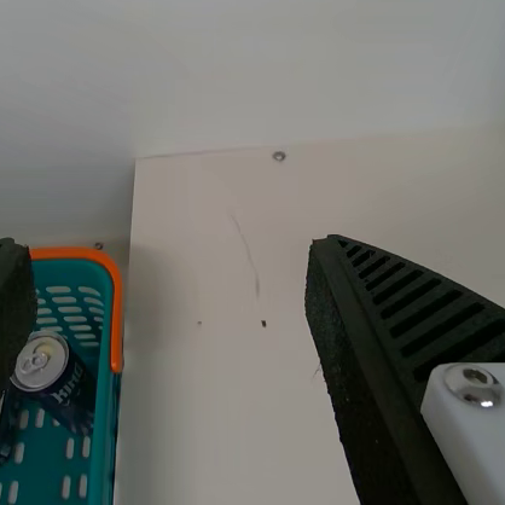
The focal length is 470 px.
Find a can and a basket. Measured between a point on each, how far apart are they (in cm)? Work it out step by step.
Can: at (50, 375), depth ≈ 40.4 cm
Basket: at (54, 465), depth ≈ 49.9 cm
Difference in the image plane ≈ 13.4 cm
Depth difference = 49.9 - 40.4 = 9.5 cm
Distance = √(difference in the image plane² + depth difference²) = √(13.4² + 9.5²) = 16.4 cm
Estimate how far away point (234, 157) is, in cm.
54.9
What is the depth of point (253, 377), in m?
0.396
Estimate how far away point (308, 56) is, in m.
0.467
